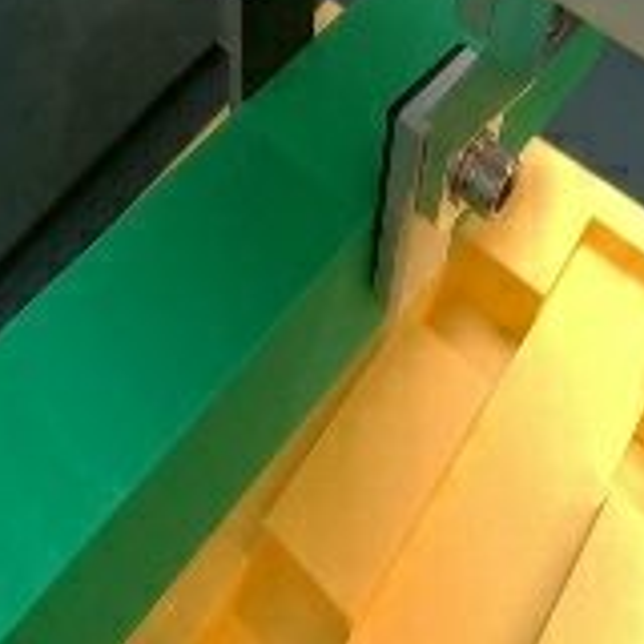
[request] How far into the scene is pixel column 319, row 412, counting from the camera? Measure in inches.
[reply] 8.0 inches
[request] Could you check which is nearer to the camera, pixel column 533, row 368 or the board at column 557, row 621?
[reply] the board at column 557, row 621
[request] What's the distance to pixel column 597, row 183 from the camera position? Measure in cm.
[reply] 23.2 centimetres
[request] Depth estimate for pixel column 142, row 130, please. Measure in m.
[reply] 0.321 metres
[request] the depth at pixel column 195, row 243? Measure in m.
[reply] 0.123 metres
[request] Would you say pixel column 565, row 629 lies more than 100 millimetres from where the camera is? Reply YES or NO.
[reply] YES
